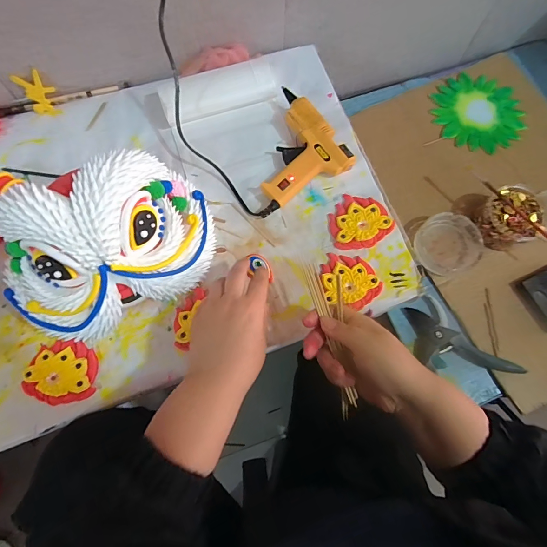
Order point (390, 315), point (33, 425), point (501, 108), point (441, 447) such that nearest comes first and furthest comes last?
point (441, 447), point (33, 425), point (390, 315), point (501, 108)

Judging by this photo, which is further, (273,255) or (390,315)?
(390,315)

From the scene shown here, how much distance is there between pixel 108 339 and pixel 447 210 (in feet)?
1.870

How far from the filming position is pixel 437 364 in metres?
0.545

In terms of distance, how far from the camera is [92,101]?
0.525 m

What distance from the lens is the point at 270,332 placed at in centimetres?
42.5

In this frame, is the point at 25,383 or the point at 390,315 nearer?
the point at 25,383

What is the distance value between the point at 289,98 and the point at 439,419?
0.433 metres

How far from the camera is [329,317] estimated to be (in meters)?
0.368

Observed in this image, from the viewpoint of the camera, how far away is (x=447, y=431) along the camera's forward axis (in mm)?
316

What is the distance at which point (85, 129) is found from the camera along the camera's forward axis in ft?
1.702

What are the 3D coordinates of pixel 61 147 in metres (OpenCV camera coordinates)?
(-0.301, -0.179, 0.510)

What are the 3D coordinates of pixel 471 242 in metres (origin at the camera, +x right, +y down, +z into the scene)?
(0.338, -0.052, 0.599)

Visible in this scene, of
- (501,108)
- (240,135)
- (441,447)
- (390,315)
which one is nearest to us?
(441,447)

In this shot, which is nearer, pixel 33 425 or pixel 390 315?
pixel 33 425

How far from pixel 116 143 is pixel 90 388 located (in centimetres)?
33.5

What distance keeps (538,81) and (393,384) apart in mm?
813

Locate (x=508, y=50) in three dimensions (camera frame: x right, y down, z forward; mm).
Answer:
(507, -480, 751)

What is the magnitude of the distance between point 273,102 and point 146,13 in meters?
0.192

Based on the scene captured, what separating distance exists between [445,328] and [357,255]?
23.2 centimetres

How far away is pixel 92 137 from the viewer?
51.8cm

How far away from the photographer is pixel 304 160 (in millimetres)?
464

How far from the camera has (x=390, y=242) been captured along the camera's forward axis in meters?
0.454
